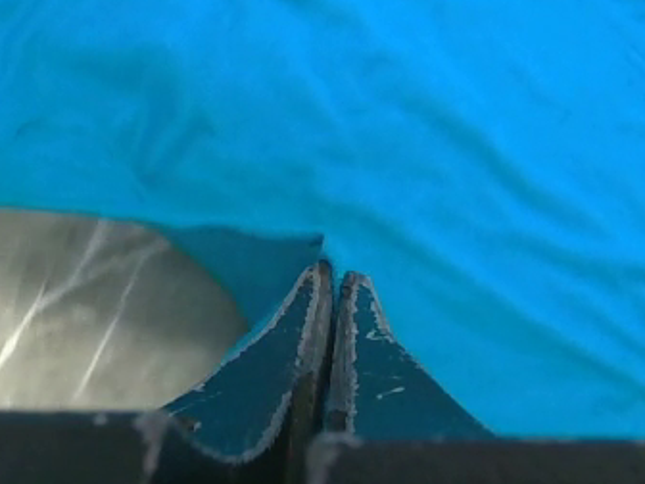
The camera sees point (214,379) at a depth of 9.3 centimetres.
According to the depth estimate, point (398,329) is 35.5 centimetres from the camera.
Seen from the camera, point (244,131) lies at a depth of 33.5 centimetres.
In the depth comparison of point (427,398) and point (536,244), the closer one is point (427,398).
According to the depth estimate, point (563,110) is 41.9 centimetres from the camera.
